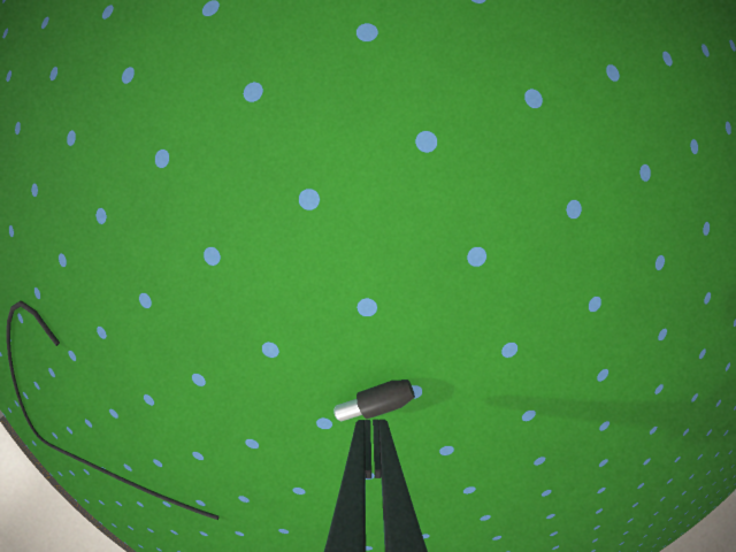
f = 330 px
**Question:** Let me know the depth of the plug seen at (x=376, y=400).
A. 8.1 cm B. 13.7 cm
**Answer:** B

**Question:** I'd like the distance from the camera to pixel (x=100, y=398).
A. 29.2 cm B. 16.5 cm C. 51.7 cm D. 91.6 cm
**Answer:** B

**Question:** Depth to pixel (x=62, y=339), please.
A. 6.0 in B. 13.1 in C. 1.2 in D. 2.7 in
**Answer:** A

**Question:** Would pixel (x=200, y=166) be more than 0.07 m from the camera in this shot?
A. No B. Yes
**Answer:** B

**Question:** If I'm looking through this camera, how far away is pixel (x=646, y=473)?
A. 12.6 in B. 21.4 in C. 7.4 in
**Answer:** C

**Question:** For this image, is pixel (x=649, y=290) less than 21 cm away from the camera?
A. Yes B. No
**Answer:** A

